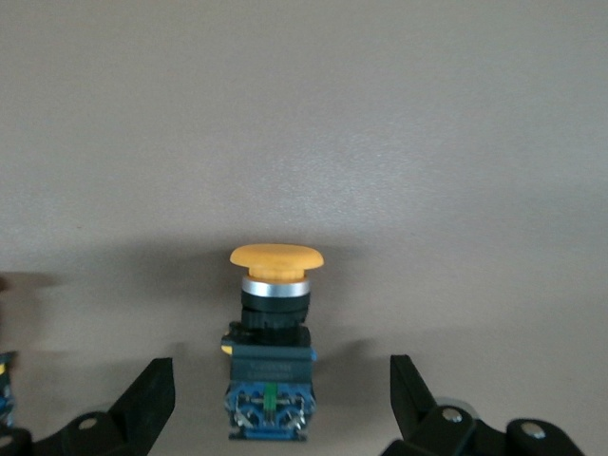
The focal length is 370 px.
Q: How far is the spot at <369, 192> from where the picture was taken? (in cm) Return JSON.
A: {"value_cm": 17.5}
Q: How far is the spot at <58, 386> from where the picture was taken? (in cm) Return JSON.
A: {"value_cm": 17.0}
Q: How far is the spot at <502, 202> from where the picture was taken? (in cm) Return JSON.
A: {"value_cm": 17.9}
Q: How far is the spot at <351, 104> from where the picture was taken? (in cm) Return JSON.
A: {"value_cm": 17.4}
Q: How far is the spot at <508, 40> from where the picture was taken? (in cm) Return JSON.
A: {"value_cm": 17.7}
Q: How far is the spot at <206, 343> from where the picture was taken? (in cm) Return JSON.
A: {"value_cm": 17.4}
